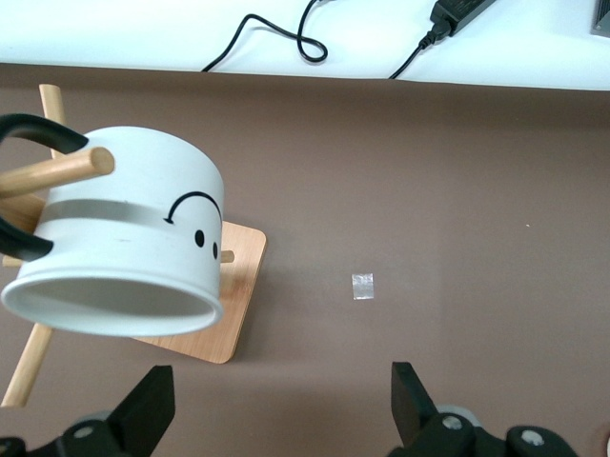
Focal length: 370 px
Q: The distance from the gripper fingertips to the cup is what? Answer in inches.
A: 3.4 inches.
